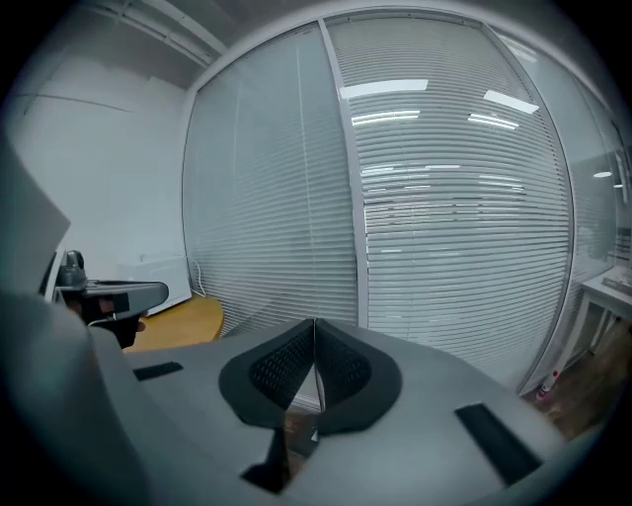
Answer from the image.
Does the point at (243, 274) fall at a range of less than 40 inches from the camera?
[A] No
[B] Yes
[B] Yes
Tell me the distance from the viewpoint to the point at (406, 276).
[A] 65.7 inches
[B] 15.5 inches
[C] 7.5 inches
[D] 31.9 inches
[B] 15.5 inches
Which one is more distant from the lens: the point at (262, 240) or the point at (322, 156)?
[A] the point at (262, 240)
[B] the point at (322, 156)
[A] the point at (262, 240)
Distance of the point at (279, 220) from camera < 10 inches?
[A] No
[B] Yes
[A] No
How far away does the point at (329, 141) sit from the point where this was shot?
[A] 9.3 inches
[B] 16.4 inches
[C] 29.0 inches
[B] 16.4 inches
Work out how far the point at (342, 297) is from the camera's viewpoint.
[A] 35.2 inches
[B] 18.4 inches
[B] 18.4 inches
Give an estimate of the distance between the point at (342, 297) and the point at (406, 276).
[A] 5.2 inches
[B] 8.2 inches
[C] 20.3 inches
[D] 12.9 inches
[B] 8.2 inches
